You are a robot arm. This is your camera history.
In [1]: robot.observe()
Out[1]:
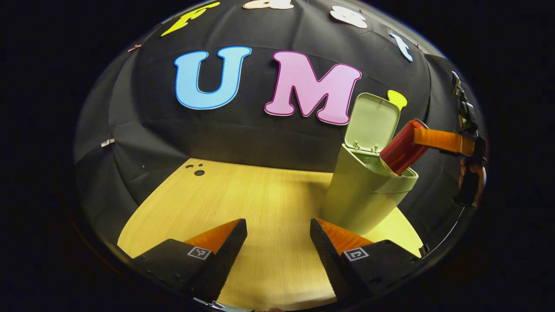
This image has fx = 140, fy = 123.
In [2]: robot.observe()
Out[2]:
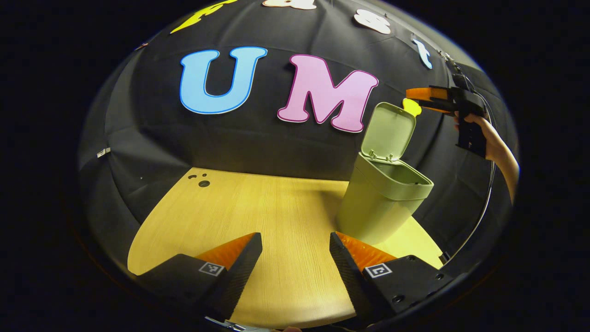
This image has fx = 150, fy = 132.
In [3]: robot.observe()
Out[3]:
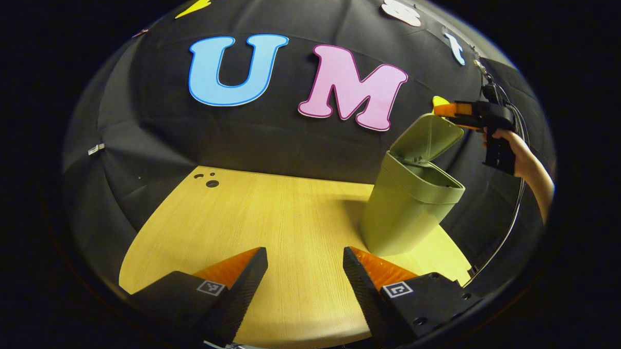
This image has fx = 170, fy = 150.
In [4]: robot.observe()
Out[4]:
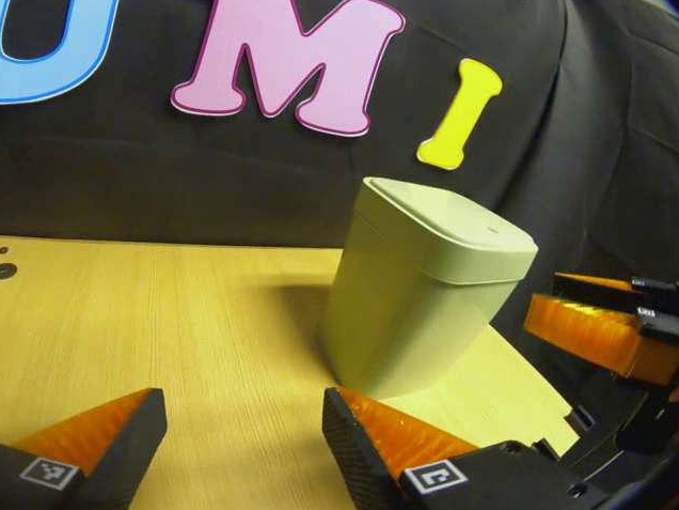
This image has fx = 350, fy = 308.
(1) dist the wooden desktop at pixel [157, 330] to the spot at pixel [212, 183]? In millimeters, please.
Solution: 310
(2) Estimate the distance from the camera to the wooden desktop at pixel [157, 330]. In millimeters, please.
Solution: 437
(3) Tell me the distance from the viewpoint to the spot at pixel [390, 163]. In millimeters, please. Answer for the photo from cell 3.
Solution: 403
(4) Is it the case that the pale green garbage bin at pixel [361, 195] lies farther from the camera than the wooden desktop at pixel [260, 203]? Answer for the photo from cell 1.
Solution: nope
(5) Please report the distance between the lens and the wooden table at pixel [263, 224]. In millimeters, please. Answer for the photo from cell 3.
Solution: 459
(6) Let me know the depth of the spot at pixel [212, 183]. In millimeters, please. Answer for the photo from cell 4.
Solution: 569
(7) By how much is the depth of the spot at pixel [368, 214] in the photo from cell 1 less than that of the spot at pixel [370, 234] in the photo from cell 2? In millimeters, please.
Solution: 71
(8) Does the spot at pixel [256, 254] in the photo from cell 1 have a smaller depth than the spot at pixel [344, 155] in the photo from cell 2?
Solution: yep
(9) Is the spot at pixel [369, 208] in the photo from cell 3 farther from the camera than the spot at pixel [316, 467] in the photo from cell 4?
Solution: yep
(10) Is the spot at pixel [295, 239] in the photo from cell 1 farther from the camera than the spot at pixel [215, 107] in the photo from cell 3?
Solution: nope
